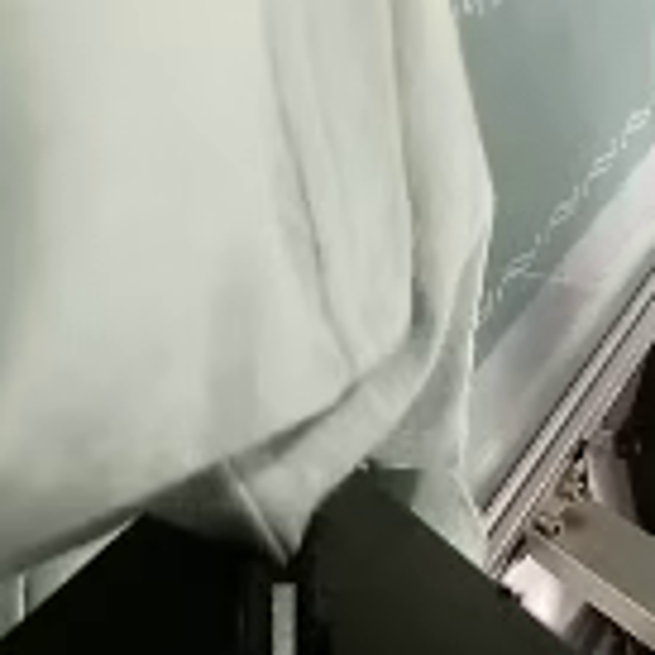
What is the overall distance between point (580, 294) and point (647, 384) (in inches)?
2.62

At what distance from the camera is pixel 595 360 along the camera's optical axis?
19.55 inches

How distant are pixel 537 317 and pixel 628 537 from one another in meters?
0.09

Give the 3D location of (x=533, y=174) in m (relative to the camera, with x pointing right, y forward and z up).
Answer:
(0.076, 0.428, 0.057)

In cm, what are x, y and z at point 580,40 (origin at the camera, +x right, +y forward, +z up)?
(9.6, 43.6, 10.9)

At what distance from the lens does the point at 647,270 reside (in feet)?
1.71

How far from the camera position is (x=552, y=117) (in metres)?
0.43

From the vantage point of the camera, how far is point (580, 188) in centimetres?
46.0

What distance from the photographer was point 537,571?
1.544 feet

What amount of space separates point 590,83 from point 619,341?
0.394 feet

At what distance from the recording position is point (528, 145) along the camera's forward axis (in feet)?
1.38

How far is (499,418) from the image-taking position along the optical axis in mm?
442

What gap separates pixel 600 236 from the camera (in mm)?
481

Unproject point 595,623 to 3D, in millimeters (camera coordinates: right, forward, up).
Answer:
(115, 501, -128)

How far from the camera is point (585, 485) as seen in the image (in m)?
0.48

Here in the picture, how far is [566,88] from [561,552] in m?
0.18
